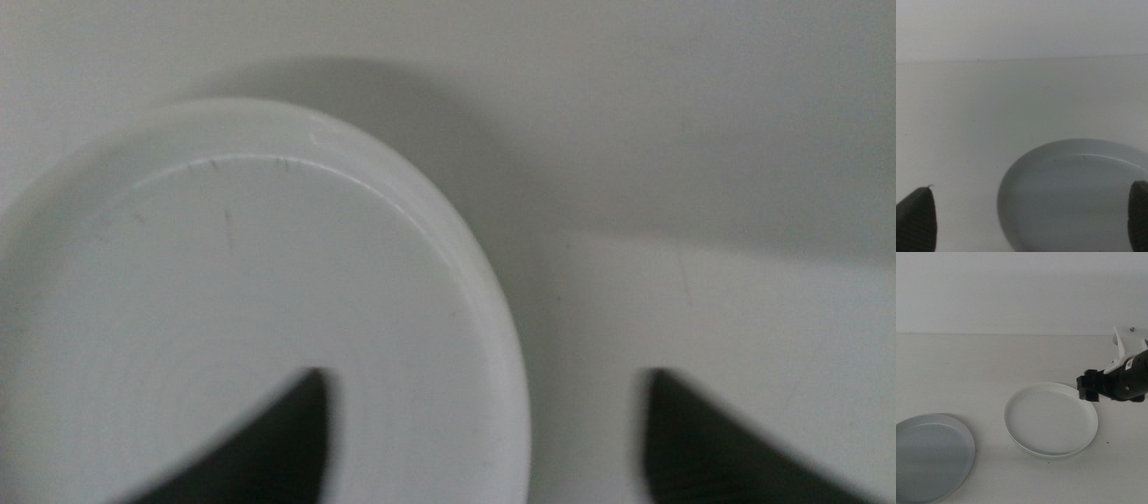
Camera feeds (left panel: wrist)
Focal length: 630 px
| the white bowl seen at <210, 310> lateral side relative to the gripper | left |
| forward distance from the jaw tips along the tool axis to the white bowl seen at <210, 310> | 0.078 m |
